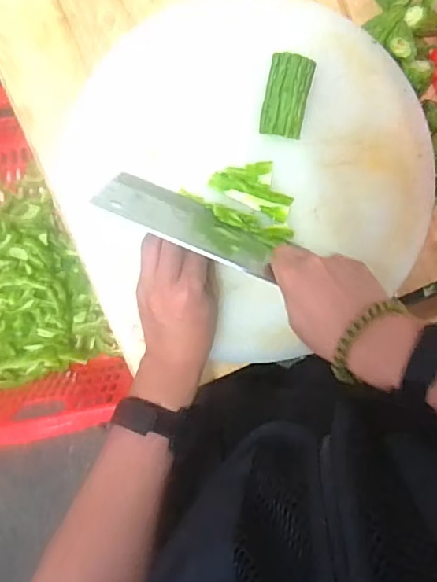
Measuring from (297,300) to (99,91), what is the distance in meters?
0.28

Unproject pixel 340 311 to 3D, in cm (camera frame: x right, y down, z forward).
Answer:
(9.8, 1.5, 39.2)

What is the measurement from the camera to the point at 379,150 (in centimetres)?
49.8

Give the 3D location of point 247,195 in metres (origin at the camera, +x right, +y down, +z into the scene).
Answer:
(0.031, -0.099, 0.498)

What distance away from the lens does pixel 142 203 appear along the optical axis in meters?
0.47

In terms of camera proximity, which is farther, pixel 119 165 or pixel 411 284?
pixel 411 284

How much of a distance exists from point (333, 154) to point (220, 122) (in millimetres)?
122

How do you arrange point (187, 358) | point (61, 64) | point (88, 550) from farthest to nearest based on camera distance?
1. point (61, 64)
2. point (187, 358)
3. point (88, 550)

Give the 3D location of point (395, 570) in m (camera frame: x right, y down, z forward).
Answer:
(0.086, 0.131, 0.247)

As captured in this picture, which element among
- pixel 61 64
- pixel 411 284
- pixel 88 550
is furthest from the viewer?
pixel 411 284

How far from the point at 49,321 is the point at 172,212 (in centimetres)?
41.7

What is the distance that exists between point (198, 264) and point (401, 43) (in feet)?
1.02

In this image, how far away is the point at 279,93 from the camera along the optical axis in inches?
18.46

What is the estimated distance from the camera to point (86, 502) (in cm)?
41.9

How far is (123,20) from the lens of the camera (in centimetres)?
50.7

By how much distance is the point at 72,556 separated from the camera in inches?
15.53

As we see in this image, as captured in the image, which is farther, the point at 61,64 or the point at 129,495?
the point at 61,64

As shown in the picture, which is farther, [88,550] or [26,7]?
[26,7]

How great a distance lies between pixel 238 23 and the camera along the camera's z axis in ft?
1.58

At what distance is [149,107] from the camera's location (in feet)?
1.58

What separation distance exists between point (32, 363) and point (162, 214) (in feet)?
1.51

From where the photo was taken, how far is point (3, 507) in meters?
1.35

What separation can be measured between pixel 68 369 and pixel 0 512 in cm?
69.6
